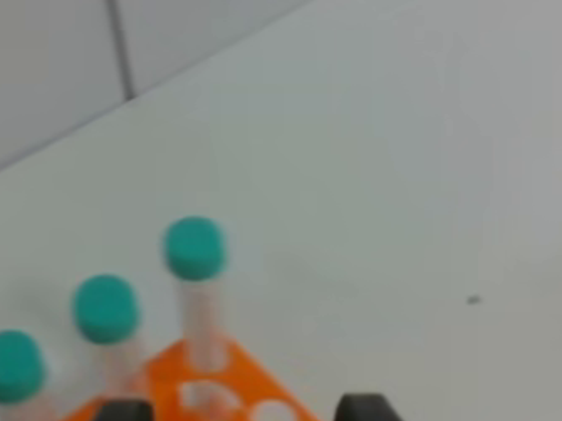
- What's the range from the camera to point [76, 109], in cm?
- 48.8 centimetres.
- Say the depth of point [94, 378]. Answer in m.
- 0.376 metres.
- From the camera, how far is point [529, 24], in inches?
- 22.1 inches.
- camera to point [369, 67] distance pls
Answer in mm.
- 535 millimetres.
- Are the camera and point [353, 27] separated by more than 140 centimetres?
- No.
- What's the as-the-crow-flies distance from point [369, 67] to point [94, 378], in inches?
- 9.4 inches.
